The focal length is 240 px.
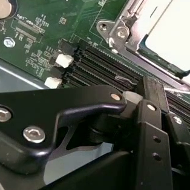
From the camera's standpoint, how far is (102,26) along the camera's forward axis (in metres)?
0.169

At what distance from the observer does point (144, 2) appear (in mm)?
149

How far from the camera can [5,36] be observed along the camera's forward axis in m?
0.184

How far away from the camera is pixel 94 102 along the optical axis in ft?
0.336

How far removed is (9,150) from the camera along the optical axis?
0.231ft

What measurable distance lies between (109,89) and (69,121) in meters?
0.030

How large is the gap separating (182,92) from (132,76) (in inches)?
1.60

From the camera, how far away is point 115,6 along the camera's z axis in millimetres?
160

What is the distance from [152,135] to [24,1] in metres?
0.129

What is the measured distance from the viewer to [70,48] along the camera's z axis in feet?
0.528

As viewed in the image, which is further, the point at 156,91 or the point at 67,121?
the point at 156,91

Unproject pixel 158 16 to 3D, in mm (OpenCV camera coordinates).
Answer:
(40, -50, 151)

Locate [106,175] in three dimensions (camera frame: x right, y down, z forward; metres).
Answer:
(0.004, 0.025, 0.073)

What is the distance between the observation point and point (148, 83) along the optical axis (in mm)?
147

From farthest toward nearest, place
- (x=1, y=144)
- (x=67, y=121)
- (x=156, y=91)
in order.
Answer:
(x=156, y=91), (x=67, y=121), (x=1, y=144)

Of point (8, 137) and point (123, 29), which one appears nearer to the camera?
point (8, 137)

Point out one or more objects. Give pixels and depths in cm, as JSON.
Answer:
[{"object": "cpu", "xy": [186, 28], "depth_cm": 15.0}]

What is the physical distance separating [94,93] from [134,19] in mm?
74
